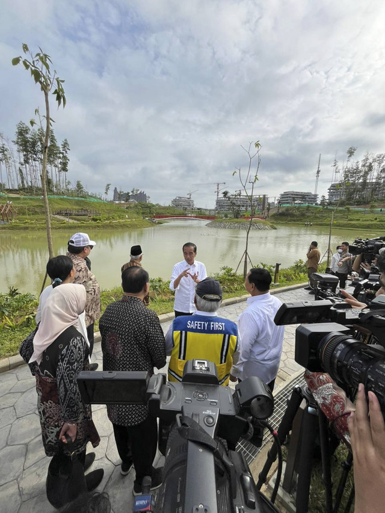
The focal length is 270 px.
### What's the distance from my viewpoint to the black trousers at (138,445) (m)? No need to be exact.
Approximately 2.2 m.

